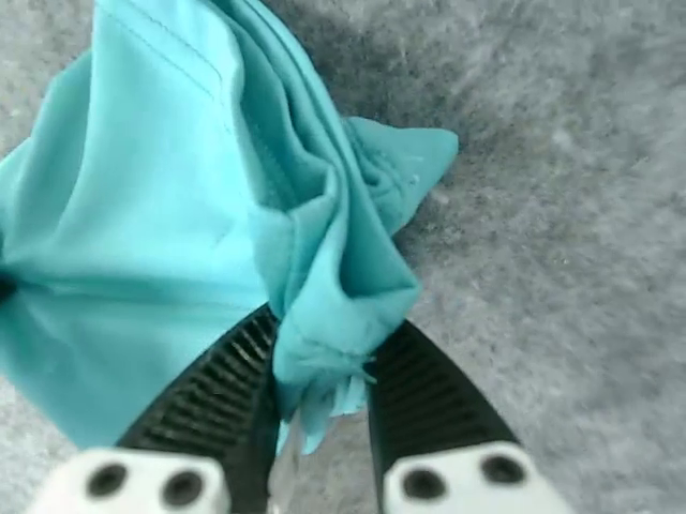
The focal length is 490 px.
what is distance of the spot at pixel column 283, row 97 to the camera

5 in.

Measure the straight-line distance from the spot at pixel column 317, row 304 to the spot at pixel column 244, row 29.

3 in.

Less than 15 in between the lens and the spot at pixel column 515, row 405?

Yes.

How much distance separates the camera from the spot at pixel column 215, row 166?

6 in.

I want to know how far the spot at pixel column 244, row 29 is from the camera.

5 in.

Compute the depth of the spot at pixel column 619, row 395 in camera coordinates.

6 in.

Does the spot at pixel column 176, row 235 fall at a range of less than 3 in from the camera?

No.

